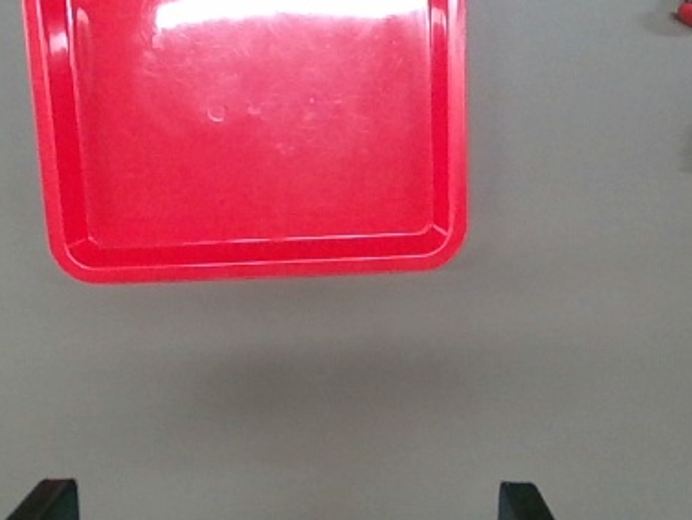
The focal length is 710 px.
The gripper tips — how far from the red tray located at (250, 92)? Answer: 0.440 metres
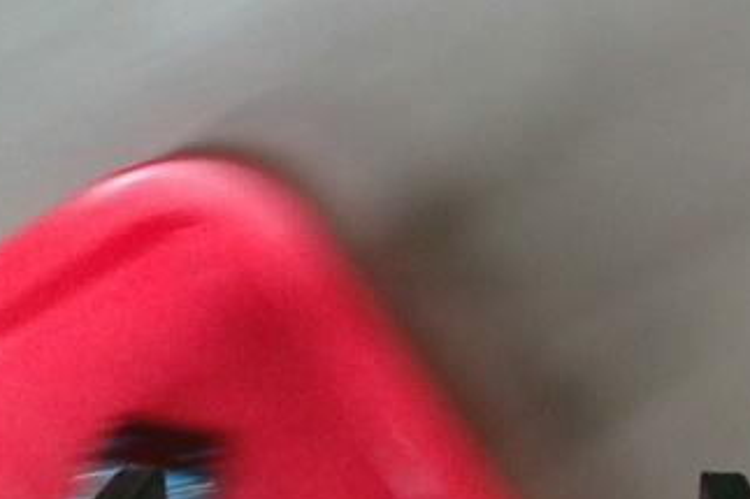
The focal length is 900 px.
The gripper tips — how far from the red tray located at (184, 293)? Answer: 0.121 metres
